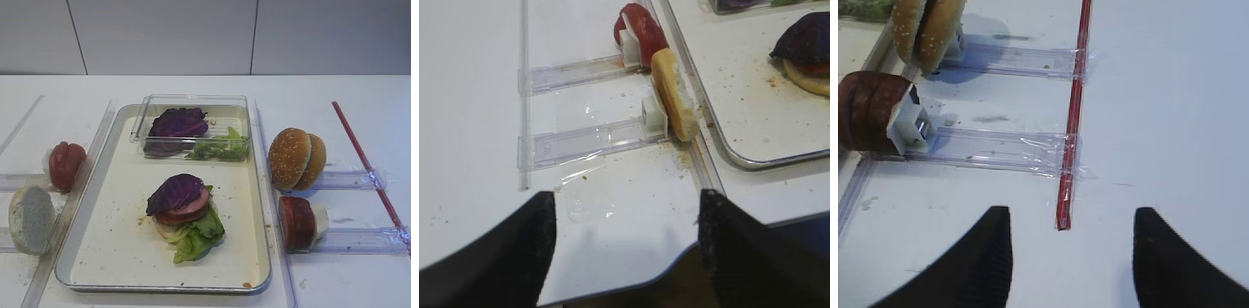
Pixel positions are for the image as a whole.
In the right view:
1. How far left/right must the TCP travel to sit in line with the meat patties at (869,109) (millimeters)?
Roughly 135 millimeters left for the meat patties at (869,109).
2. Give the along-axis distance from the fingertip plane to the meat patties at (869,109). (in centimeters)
About 14.4 centimeters along the axis.
